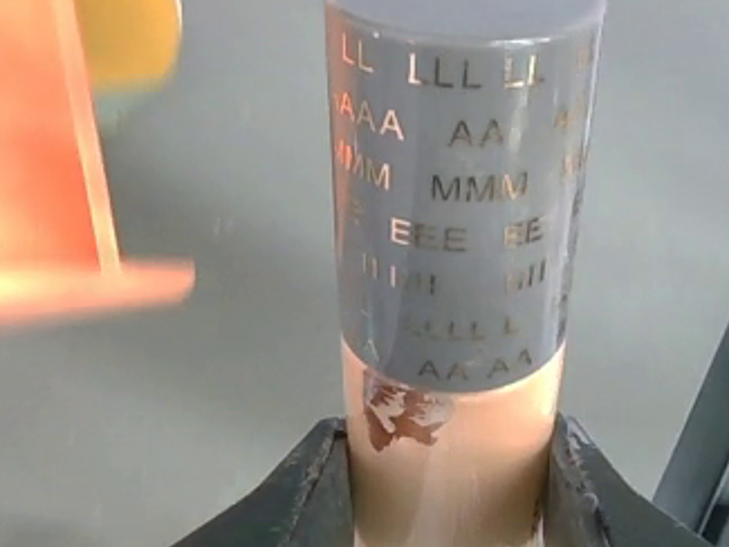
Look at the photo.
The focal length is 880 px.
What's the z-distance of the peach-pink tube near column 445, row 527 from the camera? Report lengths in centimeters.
13.0 centimeters.

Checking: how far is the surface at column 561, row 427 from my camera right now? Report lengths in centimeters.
13.4 centimeters.

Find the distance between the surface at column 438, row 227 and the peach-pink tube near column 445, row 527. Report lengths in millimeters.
52 millimeters.

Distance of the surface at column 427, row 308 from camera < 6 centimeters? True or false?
False.

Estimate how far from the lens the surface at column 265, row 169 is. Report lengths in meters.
0.406 meters.

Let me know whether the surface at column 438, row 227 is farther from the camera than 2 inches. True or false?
True.

